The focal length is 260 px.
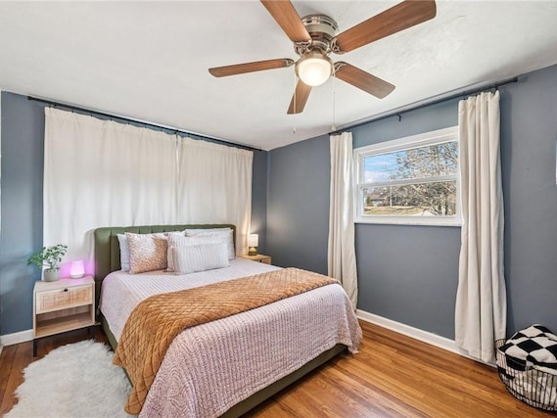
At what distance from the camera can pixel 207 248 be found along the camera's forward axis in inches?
120

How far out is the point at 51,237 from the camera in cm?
281

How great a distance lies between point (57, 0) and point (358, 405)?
3071mm

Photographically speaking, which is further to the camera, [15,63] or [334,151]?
[334,151]

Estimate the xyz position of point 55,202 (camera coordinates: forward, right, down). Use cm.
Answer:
(284, -233, -7)

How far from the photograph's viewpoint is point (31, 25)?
1.69 metres

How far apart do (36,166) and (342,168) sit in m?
3.36

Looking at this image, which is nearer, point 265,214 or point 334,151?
point 334,151

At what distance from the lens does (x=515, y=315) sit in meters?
2.11

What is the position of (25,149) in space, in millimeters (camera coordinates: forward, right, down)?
(2746, -2541, -602)

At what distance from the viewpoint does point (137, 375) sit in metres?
1.61

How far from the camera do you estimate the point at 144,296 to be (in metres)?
2.10

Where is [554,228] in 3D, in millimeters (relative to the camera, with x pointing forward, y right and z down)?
(1933, 2134, 152)

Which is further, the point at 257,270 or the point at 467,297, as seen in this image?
the point at 257,270

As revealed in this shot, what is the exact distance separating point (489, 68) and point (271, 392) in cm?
292

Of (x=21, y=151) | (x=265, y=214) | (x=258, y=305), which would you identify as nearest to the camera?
(x=258, y=305)

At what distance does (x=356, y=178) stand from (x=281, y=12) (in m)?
2.42

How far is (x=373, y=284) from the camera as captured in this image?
10.2ft

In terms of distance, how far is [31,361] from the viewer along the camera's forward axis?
2323 mm

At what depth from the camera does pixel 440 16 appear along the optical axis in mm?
1470

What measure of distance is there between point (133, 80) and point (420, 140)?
2825 mm

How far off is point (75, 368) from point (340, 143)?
3490 mm

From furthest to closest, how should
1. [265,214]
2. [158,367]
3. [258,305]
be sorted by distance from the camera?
[265,214] → [258,305] → [158,367]
